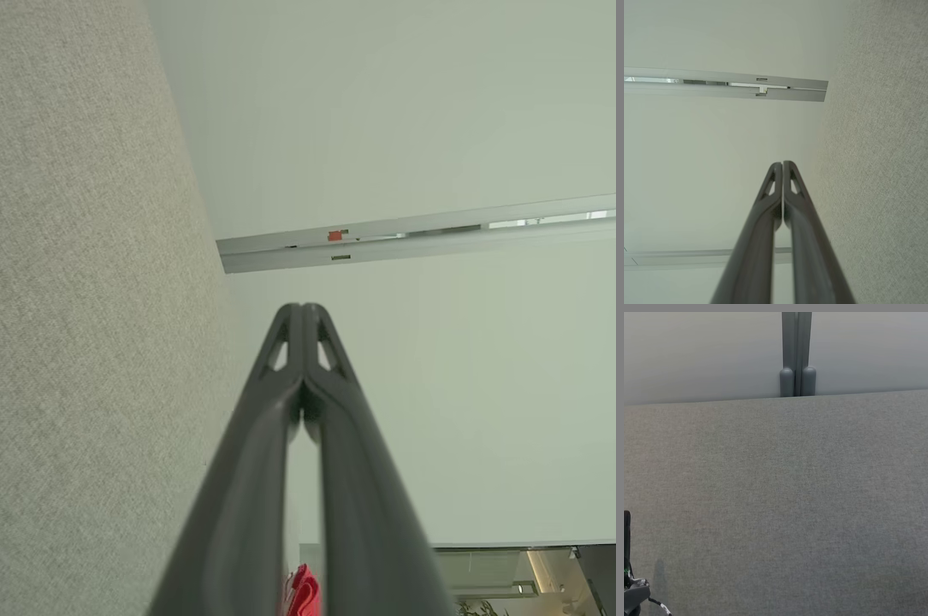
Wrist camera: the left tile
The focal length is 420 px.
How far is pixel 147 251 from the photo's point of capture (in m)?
0.288

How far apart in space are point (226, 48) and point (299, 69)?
0.116 m

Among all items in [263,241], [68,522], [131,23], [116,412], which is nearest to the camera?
[68,522]

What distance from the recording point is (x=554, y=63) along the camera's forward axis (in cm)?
58.9

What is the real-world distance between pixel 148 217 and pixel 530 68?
1.977 feet

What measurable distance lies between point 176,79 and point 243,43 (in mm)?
121

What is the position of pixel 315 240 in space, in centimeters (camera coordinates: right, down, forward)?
(1.3, -12.5, 77.1)

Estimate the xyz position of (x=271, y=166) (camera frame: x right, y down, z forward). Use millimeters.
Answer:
(-62, -242, 699)

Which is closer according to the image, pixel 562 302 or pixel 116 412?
pixel 116 412

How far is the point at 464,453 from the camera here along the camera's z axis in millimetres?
1038

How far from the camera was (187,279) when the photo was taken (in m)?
0.354

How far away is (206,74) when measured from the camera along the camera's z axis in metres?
0.627

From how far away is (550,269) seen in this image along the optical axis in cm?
74.5

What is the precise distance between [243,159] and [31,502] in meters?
0.618

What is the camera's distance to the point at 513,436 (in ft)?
3.222

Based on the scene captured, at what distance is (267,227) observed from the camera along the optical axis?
29.87 inches

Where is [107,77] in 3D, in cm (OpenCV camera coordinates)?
(-13.0, -14.9, 25.6)

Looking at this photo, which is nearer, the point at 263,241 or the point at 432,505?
the point at 263,241

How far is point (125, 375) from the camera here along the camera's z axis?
253mm

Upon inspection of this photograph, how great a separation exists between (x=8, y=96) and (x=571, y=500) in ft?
4.455

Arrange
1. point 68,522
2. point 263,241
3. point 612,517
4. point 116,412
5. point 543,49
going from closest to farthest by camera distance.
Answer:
point 68,522 < point 116,412 < point 543,49 < point 263,241 < point 612,517

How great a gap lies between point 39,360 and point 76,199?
0.090 metres
